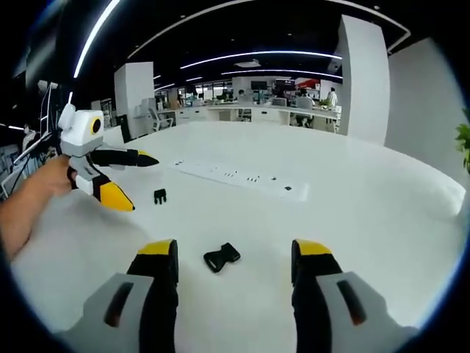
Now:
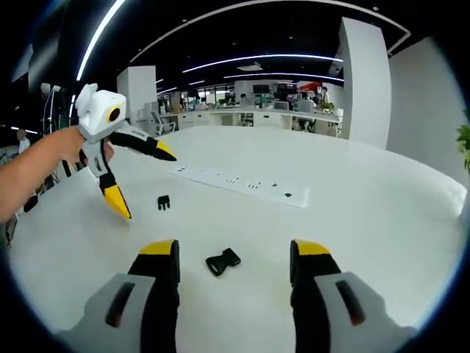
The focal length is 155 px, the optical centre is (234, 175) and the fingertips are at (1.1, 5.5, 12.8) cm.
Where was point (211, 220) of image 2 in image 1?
[208, 214]
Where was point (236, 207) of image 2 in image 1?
[234, 201]
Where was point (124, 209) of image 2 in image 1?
[124, 201]
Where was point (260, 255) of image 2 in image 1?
[260, 249]
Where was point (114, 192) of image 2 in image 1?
[110, 187]
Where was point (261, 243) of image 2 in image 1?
[261, 237]
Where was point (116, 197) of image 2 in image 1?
[113, 191]
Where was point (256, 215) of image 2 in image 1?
[255, 208]
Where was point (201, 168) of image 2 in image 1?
[198, 162]
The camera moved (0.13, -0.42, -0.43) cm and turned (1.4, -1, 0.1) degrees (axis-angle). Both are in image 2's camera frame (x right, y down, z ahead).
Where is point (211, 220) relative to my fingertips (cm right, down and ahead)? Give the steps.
Same point in image 1: (208, 214)
Lens distortion: small
Corrected for the turn = (208, 214) rotated by (-1.4, 1, -0.1) degrees = (211, 218)
Shift in y = 218 - 220 = -2 px, too small to triangulate
Estimated depth ≈ 18.3 cm
Right of the camera ≈ -2.8 cm
Down from the camera ≈ 5.5 cm
Offset = (right, down, depth) - fingertips = (-2.8, 5.5, 18.3) - (1.1, 5.5, 12.8) = (-3.9, 0.0, 5.5) cm
If I closed now, would that point be between the fingertips? no
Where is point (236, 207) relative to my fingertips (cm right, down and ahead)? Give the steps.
Same point in image 1: (234, 201)
Lens distortion: small
Corrected for the turn = (234, 201) rotated by (-1.4, 1, -0.1) degrees = (237, 205)
Shift in y = 205 - 207 = -2 px, too small to triangulate
Estimated depth ≈ 20.6 cm
Right of the camera = (x - centre x) * depth / focal length = (236 - 234) * 20.6 / 155 = 0.3 cm
Down from the camera = (y - centre y) * depth / focal length = (207 - 175) * 20.6 / 155 = 4.3 cm
Offset = (right, down, depth) - fingertips = (0.3, 4.3, 20.6) - (1.1, 5.5, 12.8) = (-0.8, -1.2, 7.8) cm
If I closed now, would that point be between the fingertips? no
